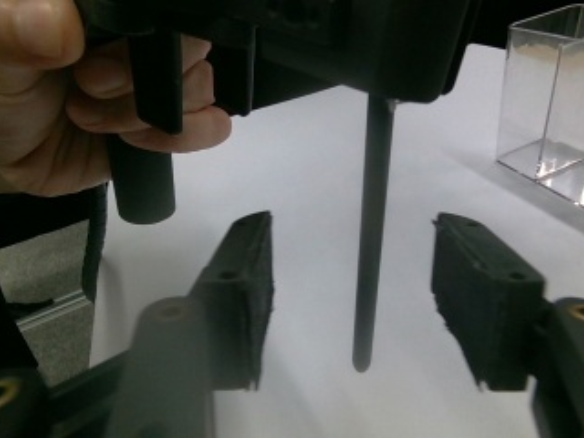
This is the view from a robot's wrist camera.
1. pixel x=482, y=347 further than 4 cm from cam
yes
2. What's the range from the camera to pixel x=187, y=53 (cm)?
13.1 cm or so.
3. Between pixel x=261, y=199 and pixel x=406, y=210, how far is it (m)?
About 0.117 m.
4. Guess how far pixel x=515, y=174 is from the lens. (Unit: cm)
Somewhere near 28.1 cm.
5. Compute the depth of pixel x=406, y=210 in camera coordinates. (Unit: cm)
It's roughly 27.6 cm from the lens.
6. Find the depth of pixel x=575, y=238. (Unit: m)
Somewhere near 0.222 m.
